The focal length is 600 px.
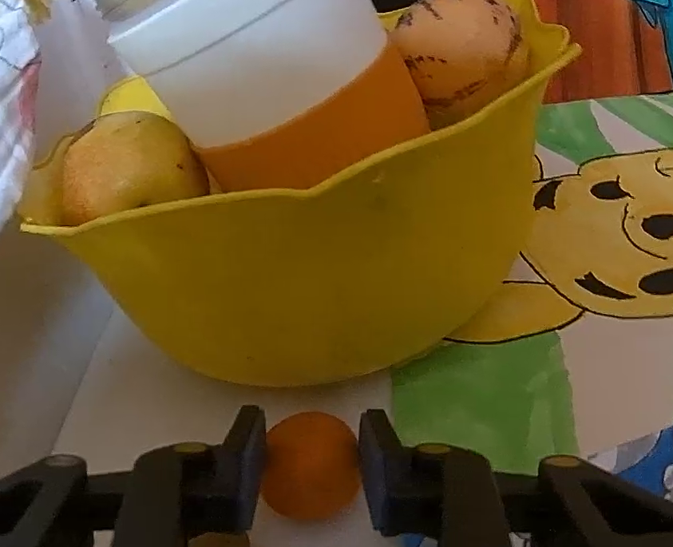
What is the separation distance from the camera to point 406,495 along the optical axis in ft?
0.33

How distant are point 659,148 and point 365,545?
26.3 cm

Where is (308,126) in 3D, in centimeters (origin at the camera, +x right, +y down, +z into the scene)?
(-0.8, -4.4, 17.5)

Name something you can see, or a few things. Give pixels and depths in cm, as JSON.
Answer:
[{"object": "yellow bowl", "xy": [306, 286], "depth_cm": 16.0}, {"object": "white counter", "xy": [146, 406], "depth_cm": 22.6}]

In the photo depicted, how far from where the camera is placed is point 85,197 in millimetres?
182

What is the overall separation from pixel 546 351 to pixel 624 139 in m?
0.17

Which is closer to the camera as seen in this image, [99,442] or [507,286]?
[99,442]

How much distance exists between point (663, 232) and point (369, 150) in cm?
15.0

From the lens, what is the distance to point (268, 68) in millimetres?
164

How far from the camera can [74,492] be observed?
0.09 metres

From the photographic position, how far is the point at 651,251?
232 millimetres

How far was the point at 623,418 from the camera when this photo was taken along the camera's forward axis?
6.40 inches

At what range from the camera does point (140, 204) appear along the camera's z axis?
0.613 feet

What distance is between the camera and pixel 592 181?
28.5 centimetres

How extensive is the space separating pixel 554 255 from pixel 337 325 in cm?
12.2

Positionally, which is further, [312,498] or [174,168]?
[174,168]

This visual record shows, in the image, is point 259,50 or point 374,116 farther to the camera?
point 374,116

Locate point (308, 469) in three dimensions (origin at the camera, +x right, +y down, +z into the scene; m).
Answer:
(-0.007, 0.054, 0.157)
